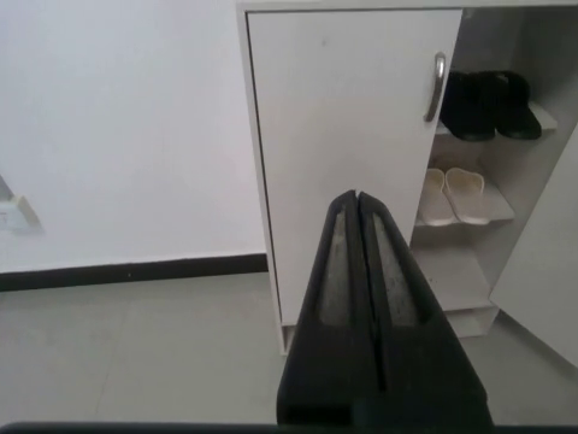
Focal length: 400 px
> I'm checking: point (12, 356) further than 150 cm from the camera? True or false?
False.
> How do point (54, 246) and point (461, 42) compare, which is closer to the camera?
point (461, 42)
> Point (287, 275) vs point (125, 187): is the first one nearer the camera? True or false?
True.
> distance from camera to point (324, 115)? In centimetres, please.
54.7
> If you stretched a string from point (125, 187) straight to point (461, 42), how long would it be? In centimetres, please.
83.4
> I need the actual distance from point (276, 312) to point (54, 246), not the on-screen one. In centimetres, please.
67.1
> What's the length of the vector from point (287, 275) to point (324, 115)? In centimetres, please.
34.3
